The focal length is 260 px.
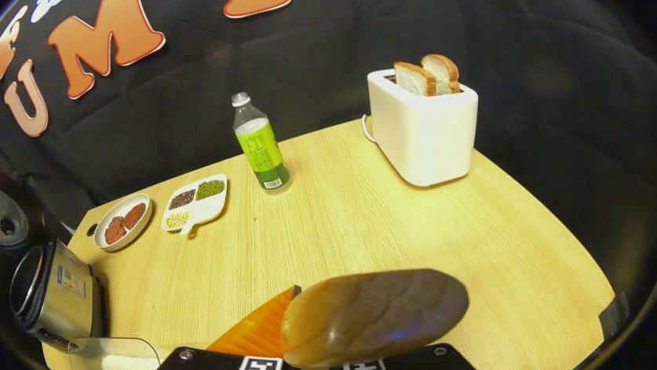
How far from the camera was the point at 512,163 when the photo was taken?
605 millimetres

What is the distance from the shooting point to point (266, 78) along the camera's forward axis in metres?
0.55

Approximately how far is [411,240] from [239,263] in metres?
0.24

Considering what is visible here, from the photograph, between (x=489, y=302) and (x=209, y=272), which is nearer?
(x=489, y=302)

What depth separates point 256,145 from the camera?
0.39 m

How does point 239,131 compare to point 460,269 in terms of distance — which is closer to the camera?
point 460,269

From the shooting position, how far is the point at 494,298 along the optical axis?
207mm

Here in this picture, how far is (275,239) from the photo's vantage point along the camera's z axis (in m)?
0.36

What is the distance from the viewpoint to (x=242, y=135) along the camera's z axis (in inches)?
14.95

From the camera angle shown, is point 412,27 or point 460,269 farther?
point 412,27

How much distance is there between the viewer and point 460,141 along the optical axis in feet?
1.05

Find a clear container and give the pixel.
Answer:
(114,367)

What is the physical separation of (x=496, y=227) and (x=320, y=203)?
27.5 centimetres

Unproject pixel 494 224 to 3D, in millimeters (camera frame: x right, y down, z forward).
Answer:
(228, 61, 286)

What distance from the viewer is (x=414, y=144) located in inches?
12.93

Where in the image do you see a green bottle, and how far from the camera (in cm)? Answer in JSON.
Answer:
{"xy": [259, 145], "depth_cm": 39.4}

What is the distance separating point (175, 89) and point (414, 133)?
55.8cm

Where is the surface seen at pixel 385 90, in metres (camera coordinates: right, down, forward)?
(0.090, -0.162, 0.354)

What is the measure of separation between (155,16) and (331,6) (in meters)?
0.43

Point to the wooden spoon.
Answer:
[375, 316]
